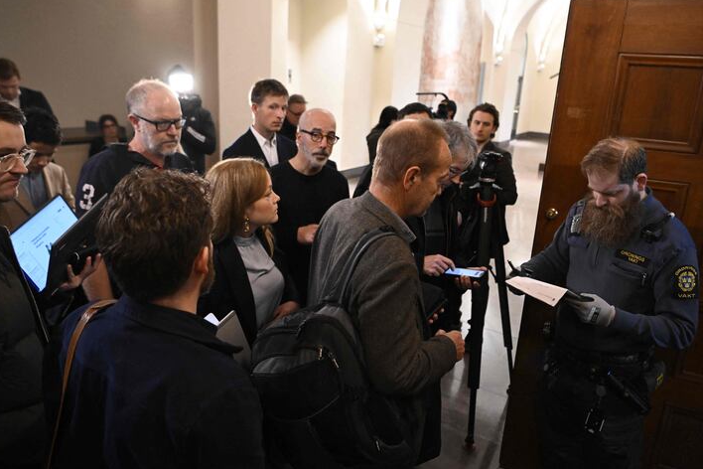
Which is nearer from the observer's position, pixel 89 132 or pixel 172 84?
pixel 172 84

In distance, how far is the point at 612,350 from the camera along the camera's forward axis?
189 cm

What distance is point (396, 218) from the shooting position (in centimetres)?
144

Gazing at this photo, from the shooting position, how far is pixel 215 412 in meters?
0.93

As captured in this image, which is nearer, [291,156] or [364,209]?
[364,209]

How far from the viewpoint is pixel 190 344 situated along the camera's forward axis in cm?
97

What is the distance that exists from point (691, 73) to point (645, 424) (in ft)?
5.27

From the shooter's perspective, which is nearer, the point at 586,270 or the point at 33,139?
the point at 586,270

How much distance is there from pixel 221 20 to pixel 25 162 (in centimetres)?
349

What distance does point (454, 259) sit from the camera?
2721mm

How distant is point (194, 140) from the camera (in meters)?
4.49

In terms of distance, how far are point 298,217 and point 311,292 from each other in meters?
0.86

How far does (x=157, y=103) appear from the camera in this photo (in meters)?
2.42

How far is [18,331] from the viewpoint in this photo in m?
1.40

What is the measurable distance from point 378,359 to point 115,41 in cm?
581

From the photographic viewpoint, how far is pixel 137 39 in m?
5.43

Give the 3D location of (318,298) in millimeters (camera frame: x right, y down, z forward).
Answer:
(-118, 228, 1738)

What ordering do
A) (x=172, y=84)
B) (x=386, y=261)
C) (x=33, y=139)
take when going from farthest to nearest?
(x=172, y=84) → (x=33, y=139) → (x=386, y=261)

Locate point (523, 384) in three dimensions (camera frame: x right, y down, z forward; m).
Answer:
(0.87, 0.76, 2.43)

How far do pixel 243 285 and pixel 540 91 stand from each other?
75.9ft

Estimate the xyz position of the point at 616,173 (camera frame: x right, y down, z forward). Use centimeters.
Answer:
(98, -23, 175)

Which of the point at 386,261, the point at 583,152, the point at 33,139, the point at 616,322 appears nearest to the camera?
the point at 386,261

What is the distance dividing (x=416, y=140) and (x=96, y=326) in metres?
0.95
